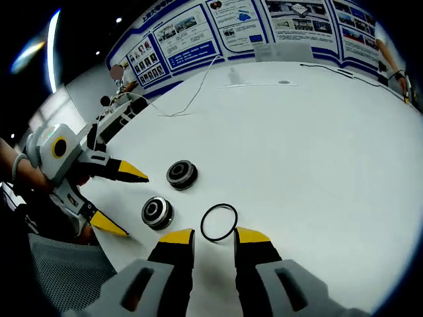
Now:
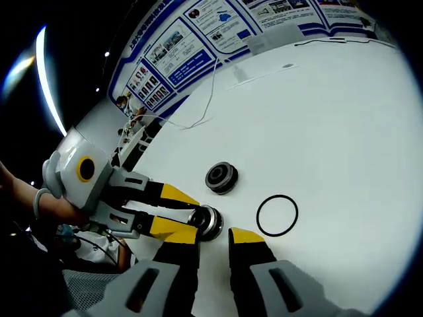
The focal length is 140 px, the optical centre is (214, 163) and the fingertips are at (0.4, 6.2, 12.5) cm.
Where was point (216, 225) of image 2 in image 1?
[166, 217]
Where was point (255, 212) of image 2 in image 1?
[203, 214]
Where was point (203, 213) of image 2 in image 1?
[157, 204]
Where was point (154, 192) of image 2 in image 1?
[114, 167]
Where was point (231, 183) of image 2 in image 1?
[189, 182]
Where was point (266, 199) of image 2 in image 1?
[216, 204]
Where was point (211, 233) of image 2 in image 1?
[160, 223]
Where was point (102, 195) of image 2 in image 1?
[68, 173]
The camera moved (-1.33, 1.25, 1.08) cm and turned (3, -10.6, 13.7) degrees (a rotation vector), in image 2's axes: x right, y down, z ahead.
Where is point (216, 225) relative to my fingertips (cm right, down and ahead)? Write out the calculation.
In image 1: (166, 217)
Lens distortion: small
Corrected for the turn = (166, 217) rotated by (-3, 10.6, -13.7) degrees = (207, 230)
Disparity in x = 207 - 216 = -9 px, too small to triangulate
Depth by eye ≈ 14.1 cm
Right of the camera ≈ 0.3 cm
Down from the camera ≈ 6.8 cm
Offset = (right, down, depth) - fingertips = (0.3, 6.8, 14.1) - (0.4, 6.2, 12.5) = (-0.1, 0.6, 1.6) cm
Between the fingers? no
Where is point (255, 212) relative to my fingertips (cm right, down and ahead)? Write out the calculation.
In image 1: (203, 214)
Lens distortion: too large to triangulate
Depth by eye ≈ 13.8 cm
Right of the camera ≈ 4.4 cm
Down from the camera ≈ 5.2 cm
Offset = (right, down, depth) - fingertips = (4.4, 5.2, 13.8) - (0.4, 6.2, 12.5) = (4.0, -1.0, 1.3) cm
Between the fingers? maybe
